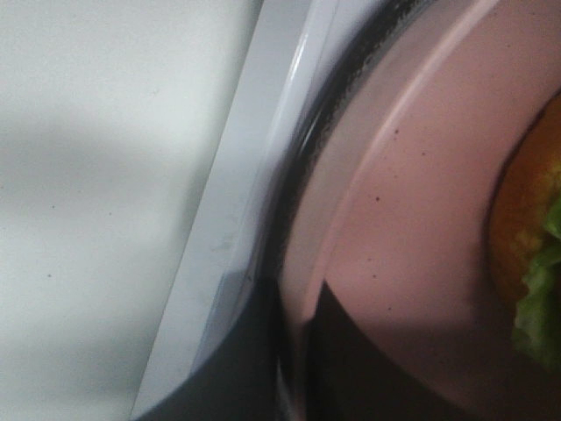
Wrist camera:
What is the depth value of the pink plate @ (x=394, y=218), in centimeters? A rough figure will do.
13
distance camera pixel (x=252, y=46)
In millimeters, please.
141
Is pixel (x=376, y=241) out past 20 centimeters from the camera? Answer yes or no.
No
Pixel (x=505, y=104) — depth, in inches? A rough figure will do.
5
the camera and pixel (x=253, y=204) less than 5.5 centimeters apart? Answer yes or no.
No
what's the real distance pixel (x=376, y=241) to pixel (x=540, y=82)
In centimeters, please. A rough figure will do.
6
